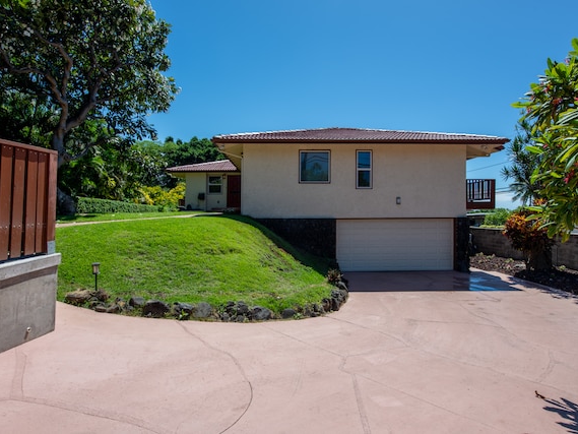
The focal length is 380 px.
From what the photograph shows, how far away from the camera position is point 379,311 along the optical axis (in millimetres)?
8333

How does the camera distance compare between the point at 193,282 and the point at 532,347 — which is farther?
the point at 193,282

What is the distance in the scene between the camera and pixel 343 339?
610 cm

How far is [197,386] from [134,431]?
952 mm

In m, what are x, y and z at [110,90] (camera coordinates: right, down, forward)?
(-8.06, -5.68, 17.01)

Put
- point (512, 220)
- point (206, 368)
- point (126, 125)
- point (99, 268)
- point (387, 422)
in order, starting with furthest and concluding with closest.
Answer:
1. point (126, 125)
2. point (512, 220)
3. point (99, 268)
4. point (206, 368)
5. point (387, 422)

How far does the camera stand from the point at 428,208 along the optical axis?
14446 millimetres

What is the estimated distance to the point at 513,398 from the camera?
4.20 m

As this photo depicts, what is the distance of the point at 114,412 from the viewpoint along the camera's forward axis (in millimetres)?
3467

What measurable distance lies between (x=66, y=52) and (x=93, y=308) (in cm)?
1248

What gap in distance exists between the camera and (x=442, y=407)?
3.90 meters

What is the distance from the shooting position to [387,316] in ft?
25.8

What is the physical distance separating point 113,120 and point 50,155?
13650 millimetres

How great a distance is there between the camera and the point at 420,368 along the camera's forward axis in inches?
196

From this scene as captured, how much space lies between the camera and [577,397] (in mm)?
4374

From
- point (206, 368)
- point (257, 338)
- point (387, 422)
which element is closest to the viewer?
point (387, 422)

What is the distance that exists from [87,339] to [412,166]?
40.7 ft

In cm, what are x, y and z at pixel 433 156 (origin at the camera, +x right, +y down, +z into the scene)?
(550, -232, 1435)

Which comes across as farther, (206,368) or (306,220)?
(306,220)

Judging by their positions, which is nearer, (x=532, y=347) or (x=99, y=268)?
(x=532, y=347)

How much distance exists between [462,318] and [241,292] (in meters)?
4.64

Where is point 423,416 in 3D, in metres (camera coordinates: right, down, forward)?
(1.31, 1.95, 3.69)

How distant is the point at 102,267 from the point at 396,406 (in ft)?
21.2
